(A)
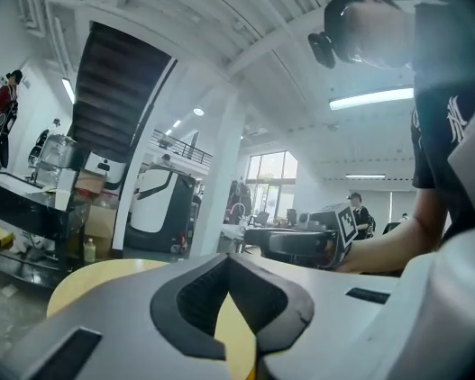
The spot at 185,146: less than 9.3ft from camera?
Nope

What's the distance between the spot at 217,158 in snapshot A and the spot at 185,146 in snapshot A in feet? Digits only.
20.3

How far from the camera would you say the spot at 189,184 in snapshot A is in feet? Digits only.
5.6

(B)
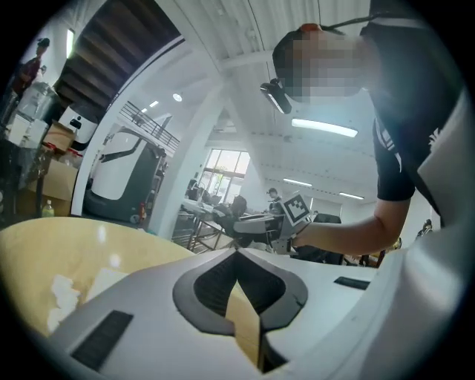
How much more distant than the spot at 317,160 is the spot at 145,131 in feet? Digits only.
5.8

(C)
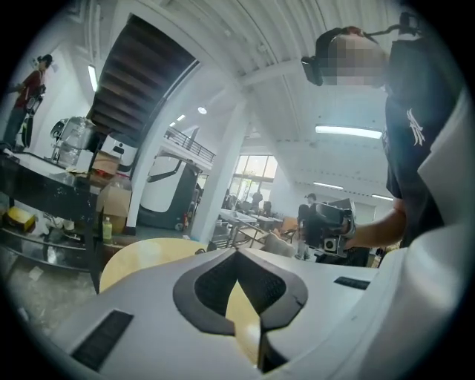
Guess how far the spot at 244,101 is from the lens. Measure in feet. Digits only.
5.2

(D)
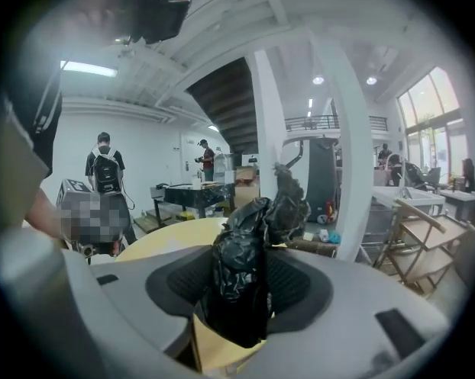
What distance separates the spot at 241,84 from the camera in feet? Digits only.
5.3

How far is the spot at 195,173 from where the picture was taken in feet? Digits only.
12.6

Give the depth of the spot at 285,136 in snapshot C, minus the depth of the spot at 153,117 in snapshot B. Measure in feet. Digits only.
-7.6

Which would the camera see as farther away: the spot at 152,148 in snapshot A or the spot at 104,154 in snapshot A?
spot at 152,148 in snapshot A

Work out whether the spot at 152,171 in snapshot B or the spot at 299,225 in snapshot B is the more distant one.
spot at 152,171 in snapshot B

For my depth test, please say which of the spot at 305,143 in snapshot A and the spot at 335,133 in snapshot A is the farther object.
spot at 305,143 in snapshot A

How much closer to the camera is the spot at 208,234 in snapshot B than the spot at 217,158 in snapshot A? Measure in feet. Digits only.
1.1

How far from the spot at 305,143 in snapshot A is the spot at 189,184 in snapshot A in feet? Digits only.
9.3

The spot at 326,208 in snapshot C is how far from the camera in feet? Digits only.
0.6

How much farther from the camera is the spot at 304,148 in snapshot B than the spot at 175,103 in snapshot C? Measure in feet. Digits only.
5.3

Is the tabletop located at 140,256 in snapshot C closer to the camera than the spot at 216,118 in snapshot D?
Yep

